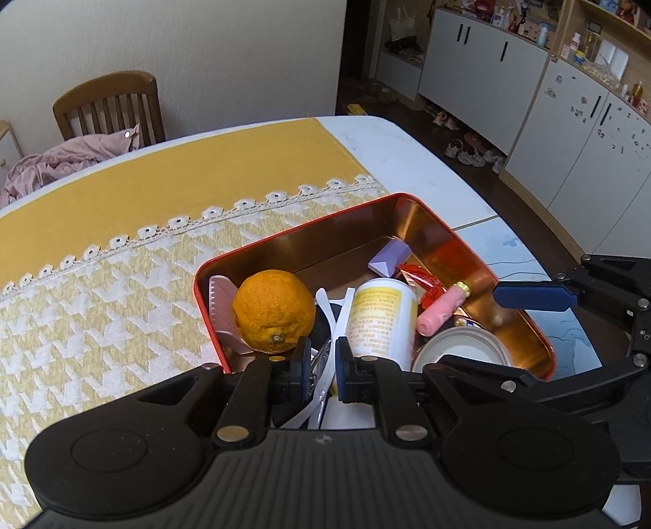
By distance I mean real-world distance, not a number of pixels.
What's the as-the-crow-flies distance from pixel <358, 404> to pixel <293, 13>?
about 116.1 centimeters
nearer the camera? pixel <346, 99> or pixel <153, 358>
pixel <153, 358>
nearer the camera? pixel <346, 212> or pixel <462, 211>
pixel <346, 212>
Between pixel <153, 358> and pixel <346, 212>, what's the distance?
about 18.6 centimeters
